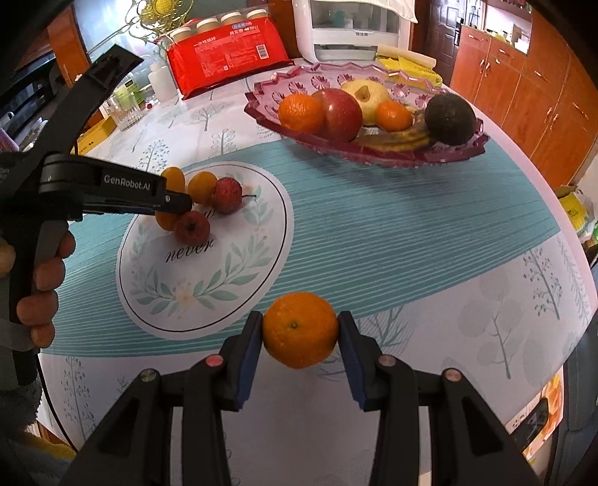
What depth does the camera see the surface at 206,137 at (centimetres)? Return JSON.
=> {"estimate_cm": 29.0}
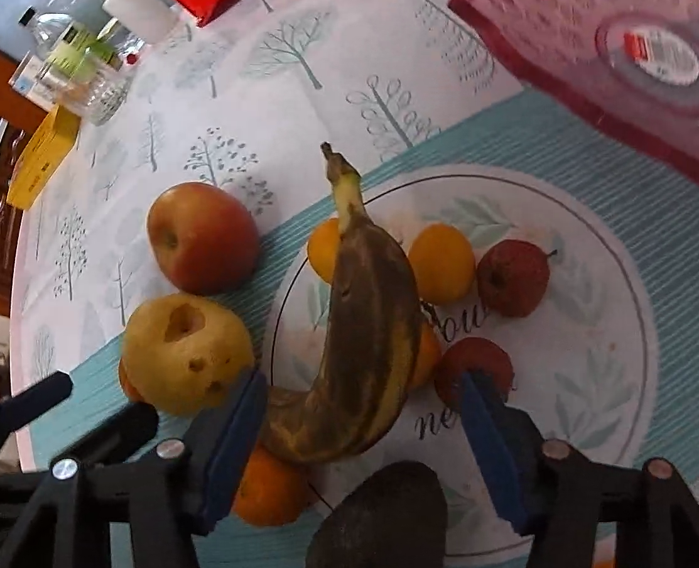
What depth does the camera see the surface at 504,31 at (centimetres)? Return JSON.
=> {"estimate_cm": 13.3}
